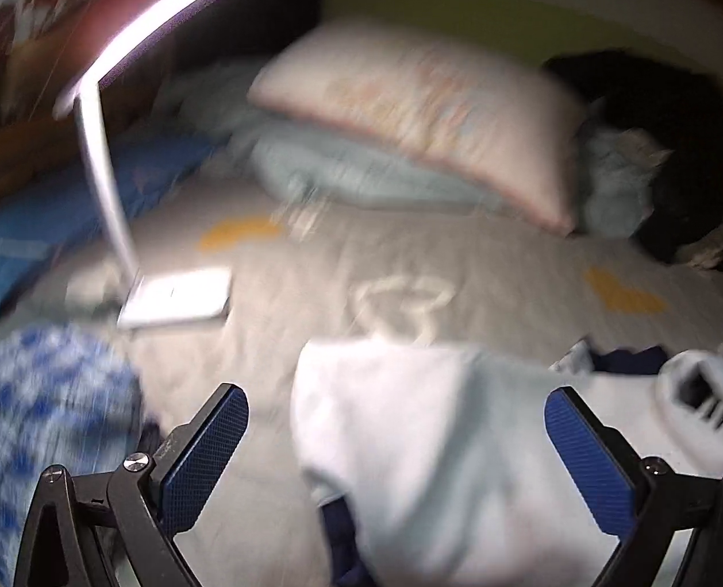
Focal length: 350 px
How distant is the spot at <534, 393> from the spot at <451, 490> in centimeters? 10.4 centimetres
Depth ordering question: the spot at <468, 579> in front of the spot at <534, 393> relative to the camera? Yes
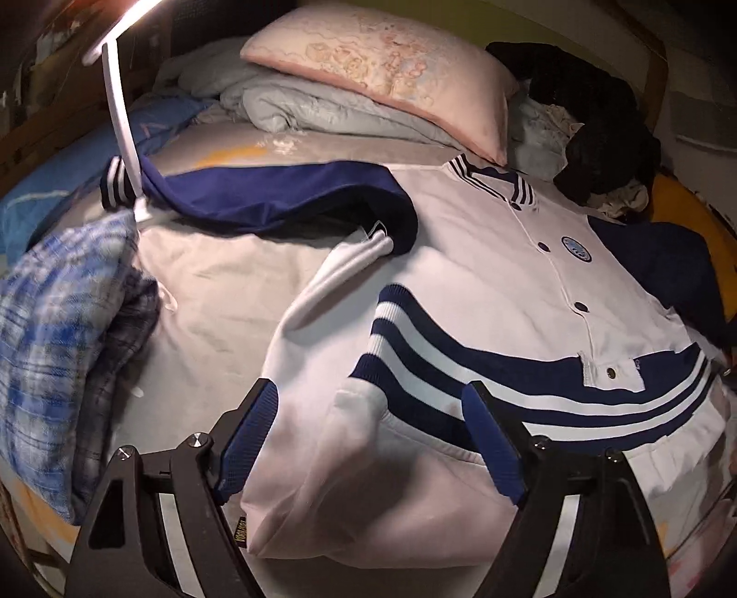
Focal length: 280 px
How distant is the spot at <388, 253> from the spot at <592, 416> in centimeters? 22.4 centimetres
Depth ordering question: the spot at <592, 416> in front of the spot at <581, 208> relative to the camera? Yes
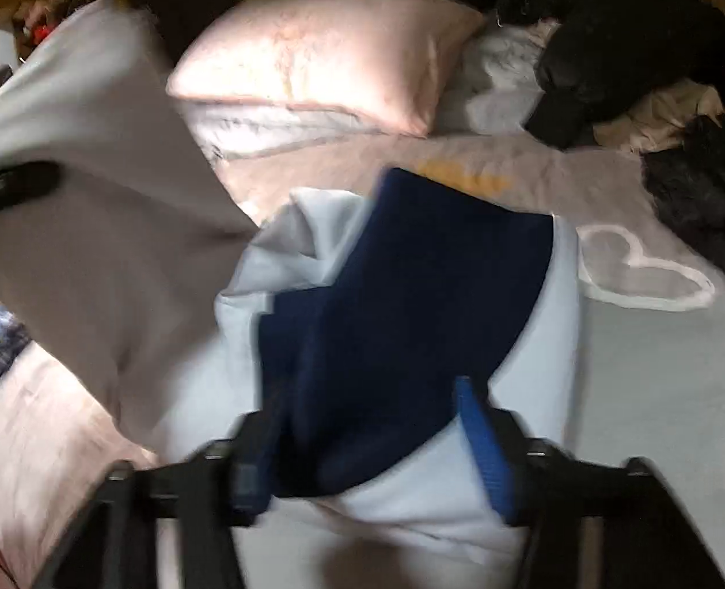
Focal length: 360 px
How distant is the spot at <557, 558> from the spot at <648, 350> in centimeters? 17.8 centimetres
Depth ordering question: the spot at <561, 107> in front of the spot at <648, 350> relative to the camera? No
